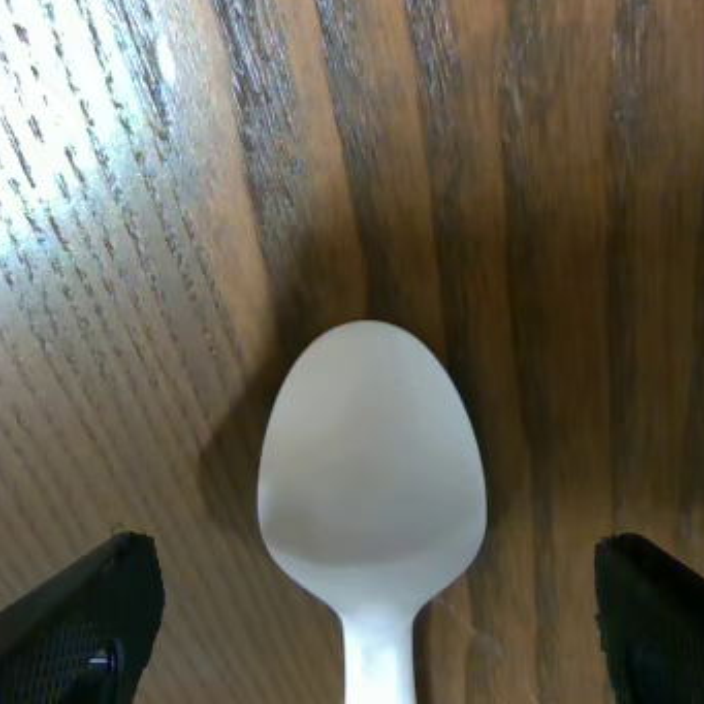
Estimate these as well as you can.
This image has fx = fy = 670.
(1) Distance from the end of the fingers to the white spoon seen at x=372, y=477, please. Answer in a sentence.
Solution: Measured at the fingertips, my distance to the white spoon seen at x=372, y=477 is 14 mm.
